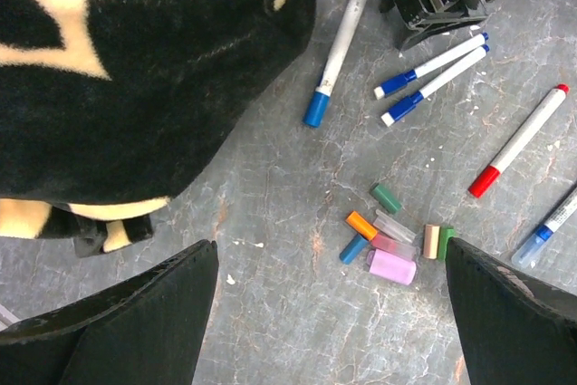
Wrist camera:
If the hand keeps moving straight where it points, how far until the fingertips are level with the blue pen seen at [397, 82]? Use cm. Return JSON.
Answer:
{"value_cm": 22.4}
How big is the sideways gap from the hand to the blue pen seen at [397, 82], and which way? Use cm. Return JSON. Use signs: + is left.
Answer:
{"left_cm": -6.0}
